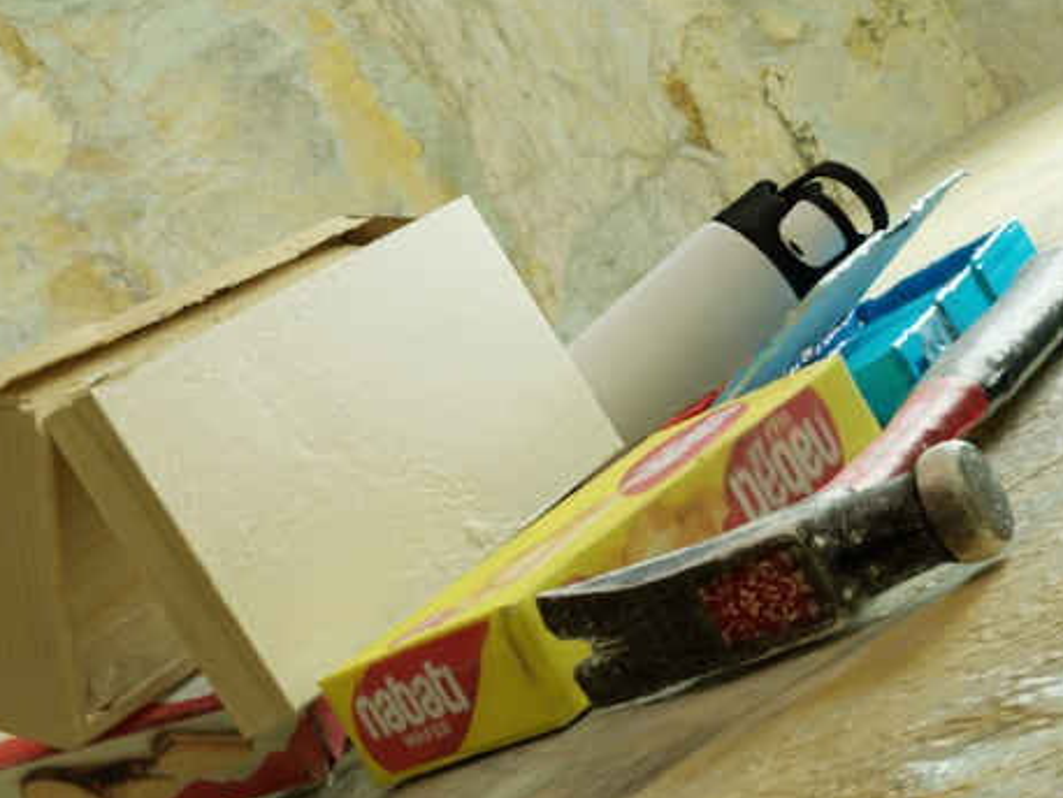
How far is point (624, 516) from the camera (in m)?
0.671
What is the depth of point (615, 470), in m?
0.843
